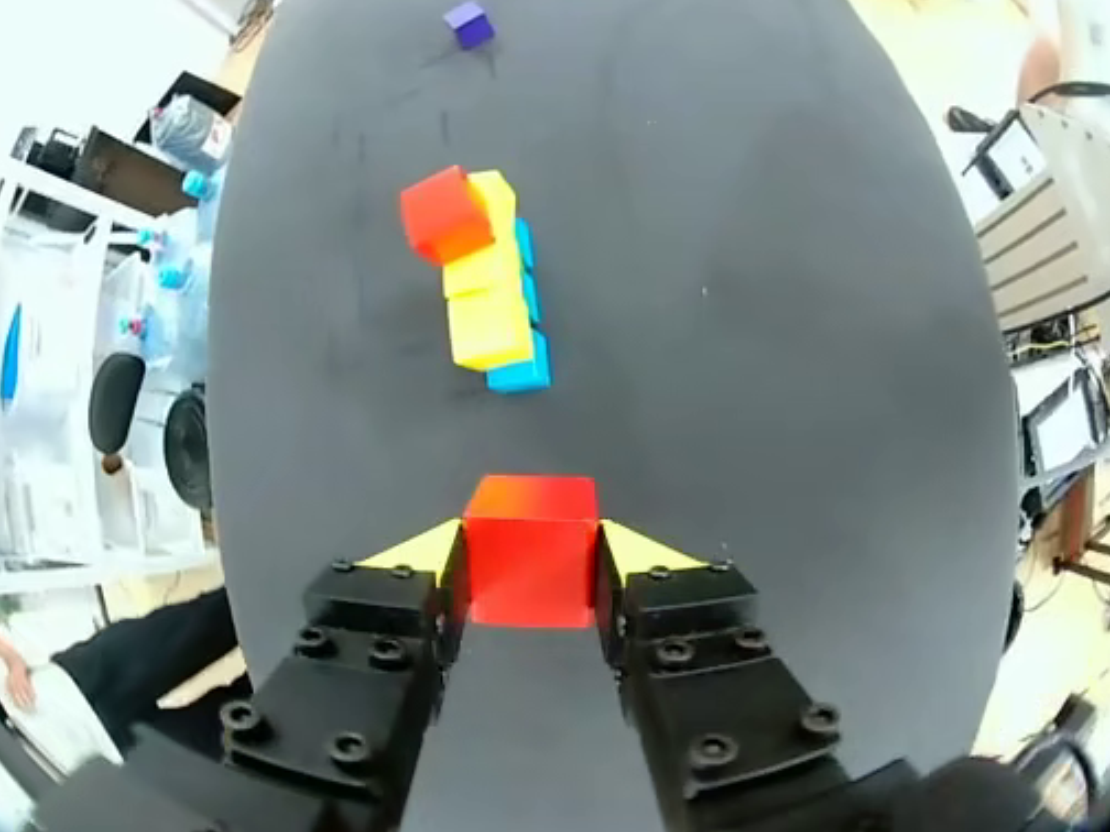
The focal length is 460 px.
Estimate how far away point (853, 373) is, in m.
0.23
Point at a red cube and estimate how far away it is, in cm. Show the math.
Location: (445, 214)
Opposite edges: (406, 234), (481, 200)
Size in the image = √((481 − 406)² + (234 − 200)²) = 82 px
Real size ≈ 3.5 cm
Depth = focal length × real size / size in the image = 460 × 3.5 / 82 = 19.6 cm
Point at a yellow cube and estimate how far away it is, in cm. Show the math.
Location: (490, 324)
Opposite edges: (450, 337), (528, 321)
Size in the image = √((528 − 450)² + (337 − 321)²) = 80 px
Real size ≈ 3.6 cm
Depth = focal length × real size / size in the image = 460 × 3.6 / 80 = 20.7 cm
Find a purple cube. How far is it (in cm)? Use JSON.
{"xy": [470, 23], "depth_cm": 32.5}
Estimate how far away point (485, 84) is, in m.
0.34
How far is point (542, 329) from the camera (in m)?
0.29
